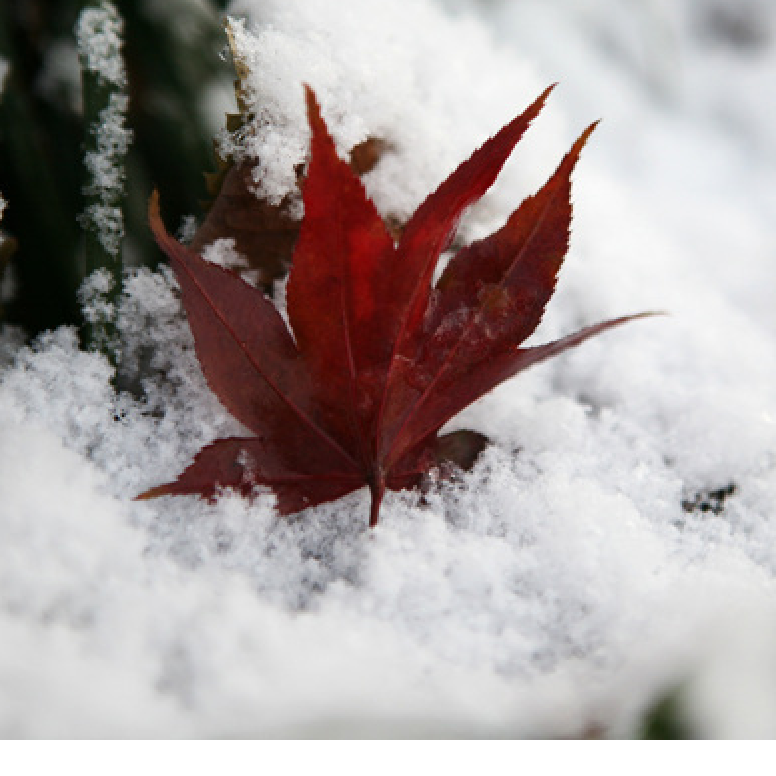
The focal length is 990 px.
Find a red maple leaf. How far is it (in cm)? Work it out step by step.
Position in the image: (370, 330)
Edges: (142, 497), (593, 130)
Span in the image = √((593 - 142)² + (497 - 130)²) = 581 px
Actual span ≈ 6.3 cm
Depth = focal length · actual span / span in the image = 990 · 6.3 / 581 = 10.7 cm
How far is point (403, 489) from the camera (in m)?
0.113
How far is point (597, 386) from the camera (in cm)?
13.3
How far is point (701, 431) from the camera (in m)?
0.130
